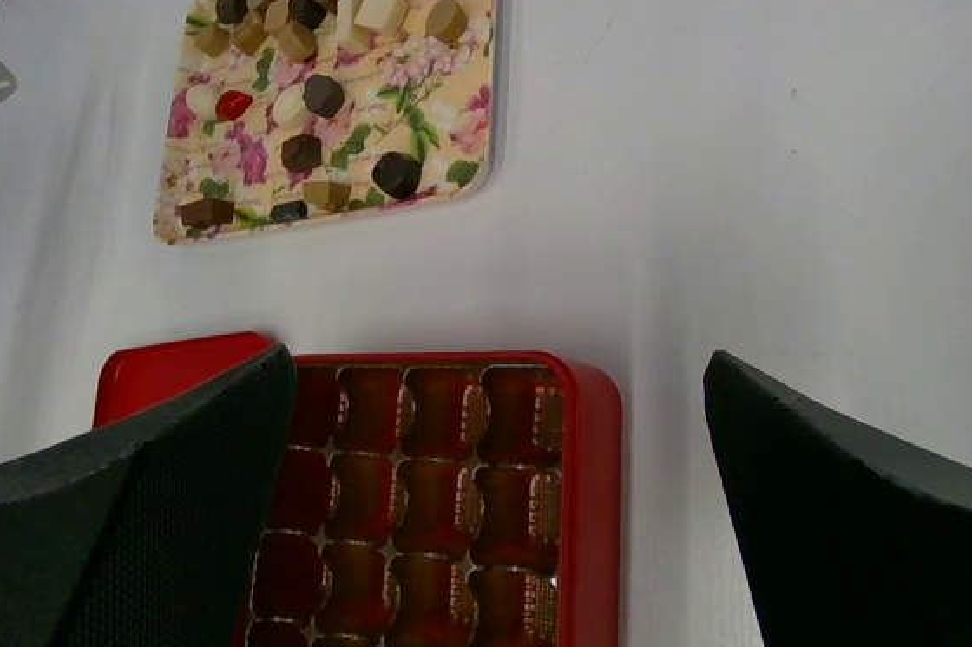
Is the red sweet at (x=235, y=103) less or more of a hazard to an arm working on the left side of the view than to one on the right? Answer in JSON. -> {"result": "more"}
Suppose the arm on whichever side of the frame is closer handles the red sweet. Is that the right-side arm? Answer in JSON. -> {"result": "no"}
